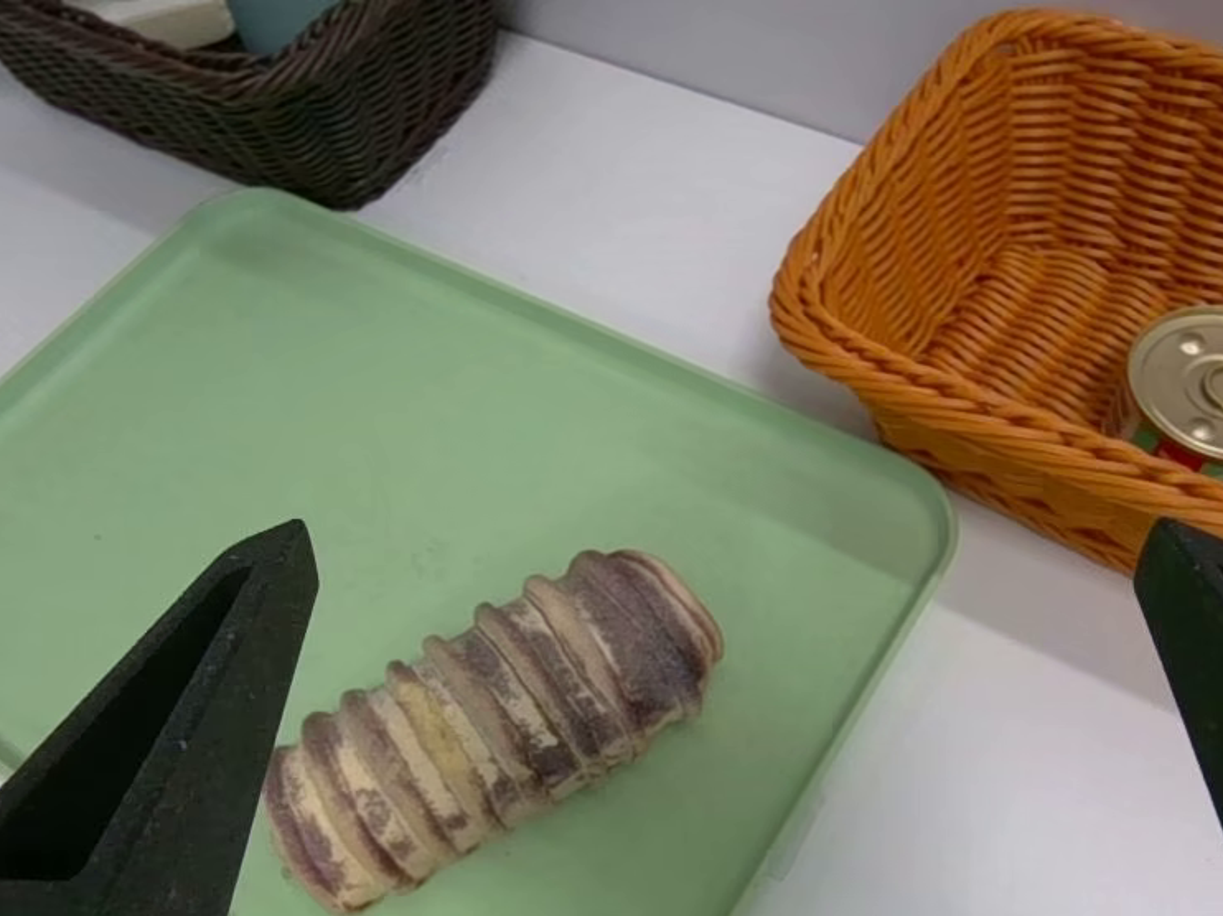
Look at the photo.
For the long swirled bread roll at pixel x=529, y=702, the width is 6 cm.
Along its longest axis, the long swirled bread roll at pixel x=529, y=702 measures 15 cm.
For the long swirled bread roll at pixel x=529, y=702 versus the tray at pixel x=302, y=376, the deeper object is the tray.
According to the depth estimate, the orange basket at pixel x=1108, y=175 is 41 cm from the camera.
